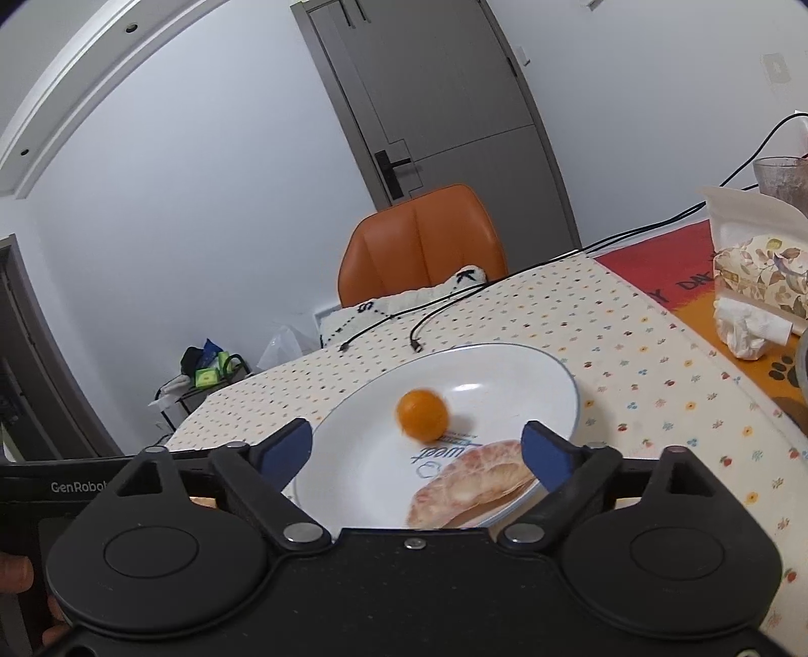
How far should the orange near (422, 414) move left/right, up/down and forward/back, in the camera's frame, to reach where the white plate near (363, 473) is? Answer in m. 0.05 m to the left / 0.05 m down / 0.01 m forward
Is a finger opening of 0.017 m wide enough for the orange near (422, 414)? no
